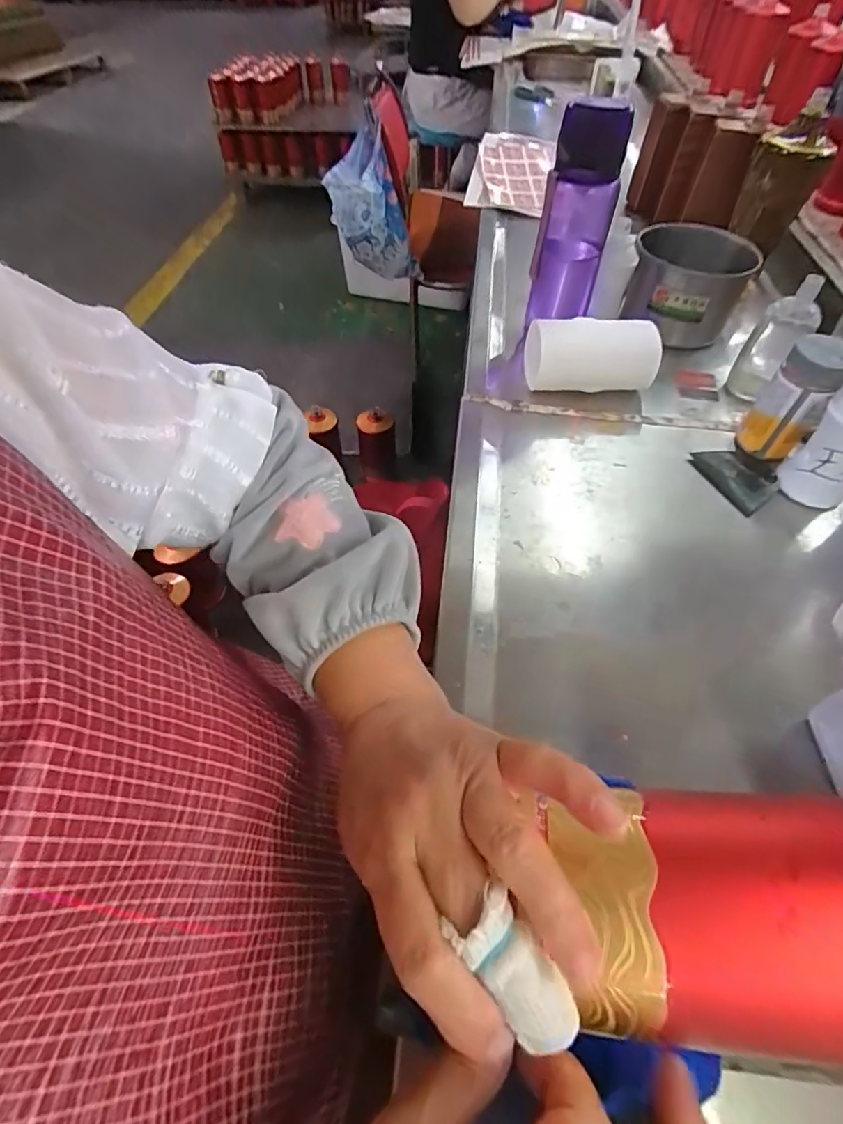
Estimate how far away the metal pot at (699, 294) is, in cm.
65.0
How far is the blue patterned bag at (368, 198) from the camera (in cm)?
119.7
